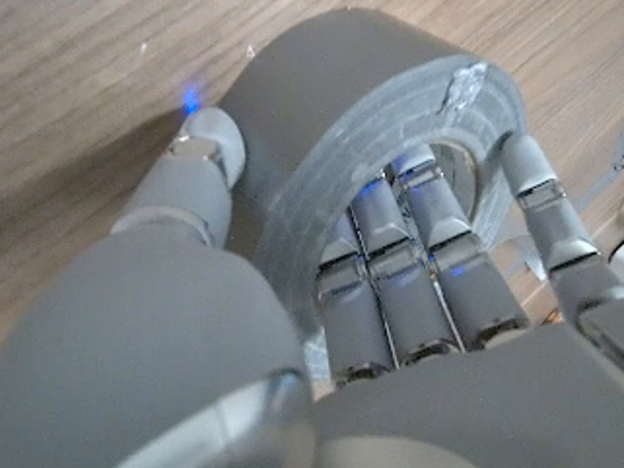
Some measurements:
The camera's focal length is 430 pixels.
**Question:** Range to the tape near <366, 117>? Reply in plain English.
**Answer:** Estimated at 10.6 cm.

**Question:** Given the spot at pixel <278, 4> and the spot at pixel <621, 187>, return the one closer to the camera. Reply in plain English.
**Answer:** It's the spot at pixel <278, 4>.

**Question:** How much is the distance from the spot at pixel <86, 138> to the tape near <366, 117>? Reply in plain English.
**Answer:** About 8.0 cm apart.

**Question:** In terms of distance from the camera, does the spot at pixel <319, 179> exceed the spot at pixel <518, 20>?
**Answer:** no

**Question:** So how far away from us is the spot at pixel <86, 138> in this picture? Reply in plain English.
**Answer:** I'd say 12.9 cm.

